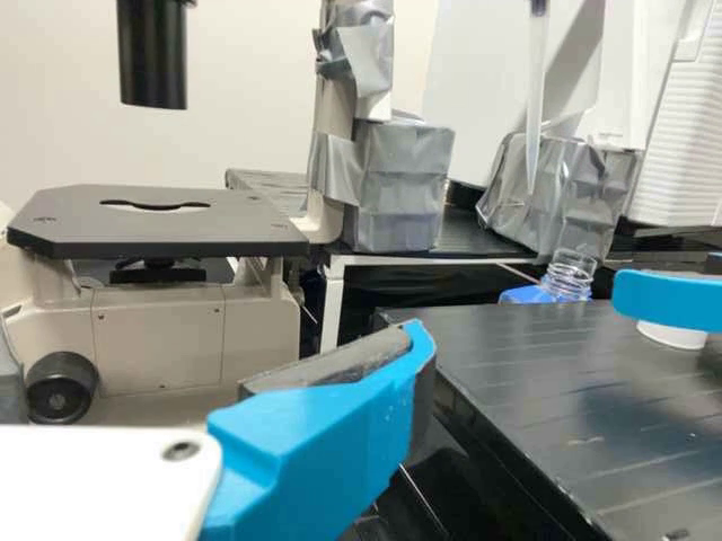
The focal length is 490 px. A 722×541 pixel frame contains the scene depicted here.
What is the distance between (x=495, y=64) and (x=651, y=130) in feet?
0.704

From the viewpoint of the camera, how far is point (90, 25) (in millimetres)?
1049

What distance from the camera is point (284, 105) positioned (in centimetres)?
123.8

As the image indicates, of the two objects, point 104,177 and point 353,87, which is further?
point 104,177

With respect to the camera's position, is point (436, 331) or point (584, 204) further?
point (584, 204)

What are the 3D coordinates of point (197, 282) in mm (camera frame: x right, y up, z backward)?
(-135, -9, -409)

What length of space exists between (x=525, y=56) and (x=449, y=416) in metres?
0.508

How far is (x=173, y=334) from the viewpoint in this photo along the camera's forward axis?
372 mm

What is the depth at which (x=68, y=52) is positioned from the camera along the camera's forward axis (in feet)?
3.447

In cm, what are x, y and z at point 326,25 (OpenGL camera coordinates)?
(-2.6, 18.9, -38.0)

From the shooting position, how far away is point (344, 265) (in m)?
0.429

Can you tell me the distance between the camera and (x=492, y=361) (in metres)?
0.268

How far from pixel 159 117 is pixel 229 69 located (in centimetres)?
19.8

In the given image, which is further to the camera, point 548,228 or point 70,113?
point 70,113

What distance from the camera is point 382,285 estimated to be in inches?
32.61

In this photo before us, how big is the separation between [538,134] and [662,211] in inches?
7.22

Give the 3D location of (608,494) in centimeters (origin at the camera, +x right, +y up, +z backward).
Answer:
(8.9, -8.0, -17.8)

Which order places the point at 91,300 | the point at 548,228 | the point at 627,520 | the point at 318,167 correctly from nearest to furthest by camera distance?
1. the point at 627,520
2. the point at 91,300
3. the point at 318,167
4. the point at 548,228

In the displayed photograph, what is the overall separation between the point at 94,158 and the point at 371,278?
0.746 meters

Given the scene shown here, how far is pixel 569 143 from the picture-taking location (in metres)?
0.469

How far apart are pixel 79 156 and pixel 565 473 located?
1224 mm

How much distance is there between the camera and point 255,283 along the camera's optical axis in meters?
0.419

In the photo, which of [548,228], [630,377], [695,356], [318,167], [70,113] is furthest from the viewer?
[70,113]
